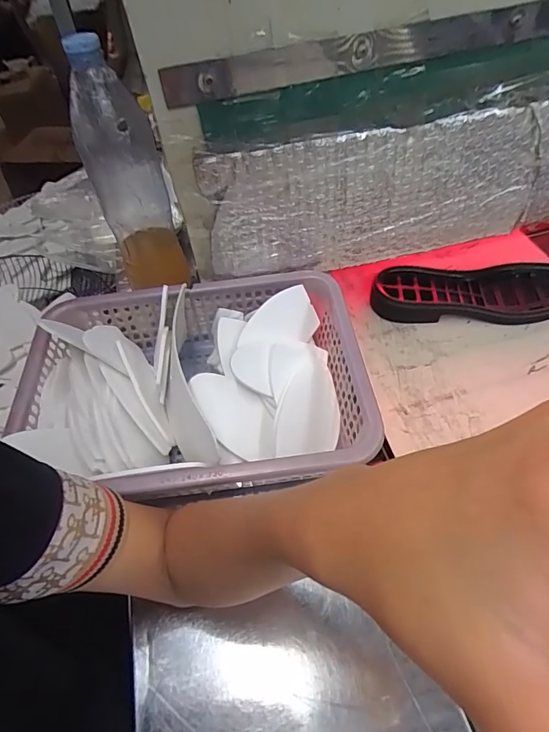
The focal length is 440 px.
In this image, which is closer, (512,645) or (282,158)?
(512,645)

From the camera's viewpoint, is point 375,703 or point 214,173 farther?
point 214,173

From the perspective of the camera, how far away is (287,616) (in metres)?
0.356

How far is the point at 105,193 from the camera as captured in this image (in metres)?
0.473

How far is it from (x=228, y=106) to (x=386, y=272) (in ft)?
1.017

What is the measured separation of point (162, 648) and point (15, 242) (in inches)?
32.39

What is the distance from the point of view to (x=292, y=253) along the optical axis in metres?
0.497

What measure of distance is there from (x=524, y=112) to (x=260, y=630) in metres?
0.540

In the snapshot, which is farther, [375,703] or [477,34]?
[477,34]

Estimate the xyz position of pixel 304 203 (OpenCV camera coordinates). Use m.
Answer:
(0.031, -0.171, 0.459)

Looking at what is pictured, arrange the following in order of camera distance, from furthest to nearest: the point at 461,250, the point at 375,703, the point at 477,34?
the point at 461,250, the point at 477,34, the point at 375,703

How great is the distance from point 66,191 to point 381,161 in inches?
19.45

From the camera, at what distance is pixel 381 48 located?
37.6cm

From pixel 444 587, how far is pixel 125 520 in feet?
0.785

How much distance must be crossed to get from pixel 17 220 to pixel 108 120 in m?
0.697

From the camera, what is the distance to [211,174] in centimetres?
42.2

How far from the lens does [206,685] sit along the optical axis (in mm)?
328

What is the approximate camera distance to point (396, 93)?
1.323ft

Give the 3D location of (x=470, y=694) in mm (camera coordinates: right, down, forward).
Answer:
(48, 80, 106)

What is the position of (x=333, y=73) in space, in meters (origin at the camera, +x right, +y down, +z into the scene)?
(0.053, -0.261, 0.388)

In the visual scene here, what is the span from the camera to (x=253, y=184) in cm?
43.5

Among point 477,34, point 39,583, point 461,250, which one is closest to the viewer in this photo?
point 39,583

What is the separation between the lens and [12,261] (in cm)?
77.7
